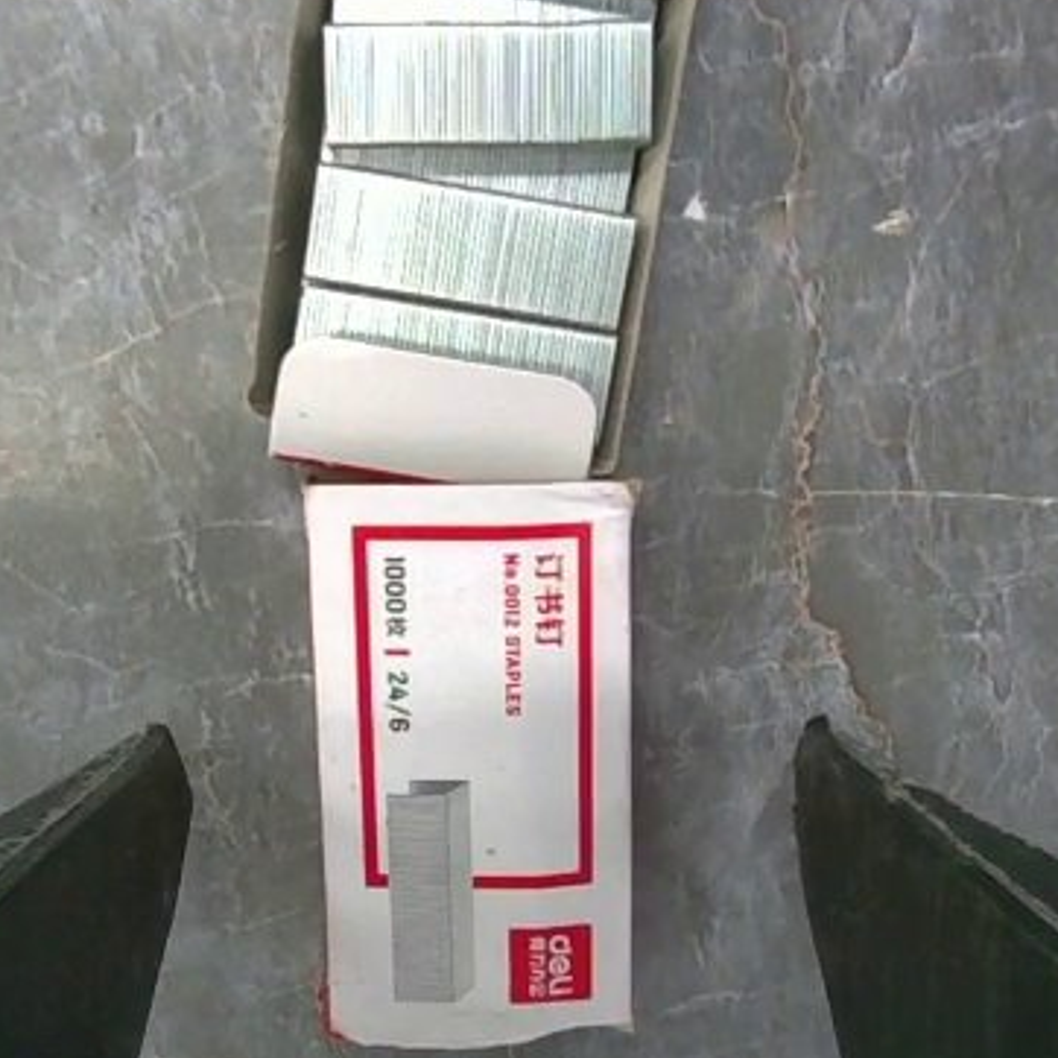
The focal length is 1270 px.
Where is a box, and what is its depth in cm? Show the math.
Location: (466, 580)
Endpoints: (469, 486), (469, 1047)
Apparent size = 1047 - 486 = 561 px
True size ≈ 6.7 cm
Depth = focal length × true size / apparent size = 1270 × 6.7 / 561 = 15.2 cm
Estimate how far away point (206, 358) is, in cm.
15.2
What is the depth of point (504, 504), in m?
0.139
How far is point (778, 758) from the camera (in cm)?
16.4
